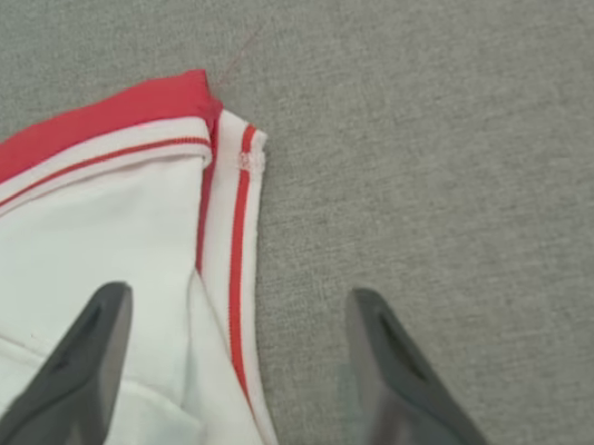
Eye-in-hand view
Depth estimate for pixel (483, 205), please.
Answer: approx. 16.7 cm
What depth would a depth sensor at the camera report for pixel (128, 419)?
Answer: approx. 13.3 cm
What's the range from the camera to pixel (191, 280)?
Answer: approx. 15.4 cm
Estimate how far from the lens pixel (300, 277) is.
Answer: approx. 16.3 cm
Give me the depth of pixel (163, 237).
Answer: approx. 15.8 cm
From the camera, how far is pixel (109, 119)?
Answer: approx. 17.1 cm
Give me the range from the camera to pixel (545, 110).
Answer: approx. 17.8 cm
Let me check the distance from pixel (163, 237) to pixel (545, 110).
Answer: approx. 12.4 cm
